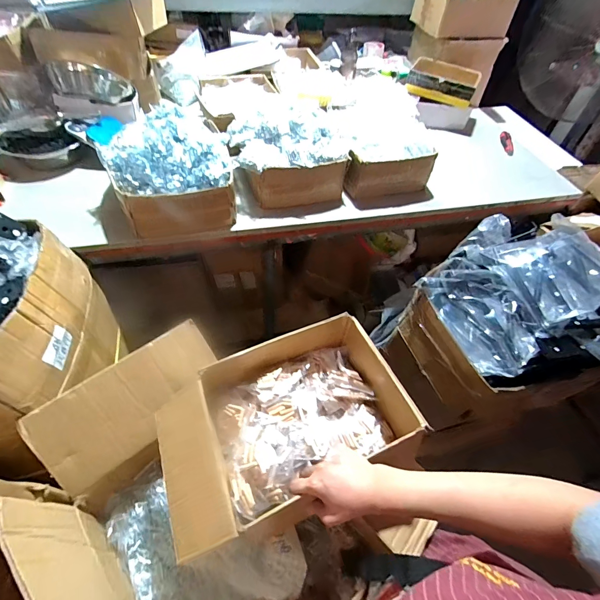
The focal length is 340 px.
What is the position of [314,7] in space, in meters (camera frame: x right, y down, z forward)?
(0.057, -1.142, 1.330)

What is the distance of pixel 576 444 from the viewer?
141.1 cm

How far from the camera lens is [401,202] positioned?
1.074 metres

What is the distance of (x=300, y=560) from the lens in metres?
0.604

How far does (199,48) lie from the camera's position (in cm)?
127.1

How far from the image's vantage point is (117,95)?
103.3 cm

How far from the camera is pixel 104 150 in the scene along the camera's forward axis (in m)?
0.834

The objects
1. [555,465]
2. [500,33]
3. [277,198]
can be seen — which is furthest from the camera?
[555,465]

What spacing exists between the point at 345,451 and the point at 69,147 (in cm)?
113.6

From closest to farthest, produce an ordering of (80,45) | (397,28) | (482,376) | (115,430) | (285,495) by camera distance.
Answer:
(285,495) → (115,430) → (482,376) → (80,45) → (397,28)

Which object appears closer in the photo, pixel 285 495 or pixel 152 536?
pixel 285 495

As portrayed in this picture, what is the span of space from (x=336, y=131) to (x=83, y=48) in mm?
838

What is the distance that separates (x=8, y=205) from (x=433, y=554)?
4.095 feet

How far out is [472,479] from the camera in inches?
16.73

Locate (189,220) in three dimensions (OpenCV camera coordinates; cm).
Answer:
(-28.6, -20.5, 87.7)

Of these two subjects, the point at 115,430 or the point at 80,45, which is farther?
the point at 80,45

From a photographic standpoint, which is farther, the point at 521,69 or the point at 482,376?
the point at 521,69

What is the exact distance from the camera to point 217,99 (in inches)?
44.95

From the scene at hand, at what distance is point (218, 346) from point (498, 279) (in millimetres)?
1070

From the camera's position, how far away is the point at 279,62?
1.260 metres

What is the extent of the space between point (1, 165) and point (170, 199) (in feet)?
1.954

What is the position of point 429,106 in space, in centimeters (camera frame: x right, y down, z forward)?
(48.4, -72.3, 127.0)

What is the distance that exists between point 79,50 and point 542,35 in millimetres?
2083
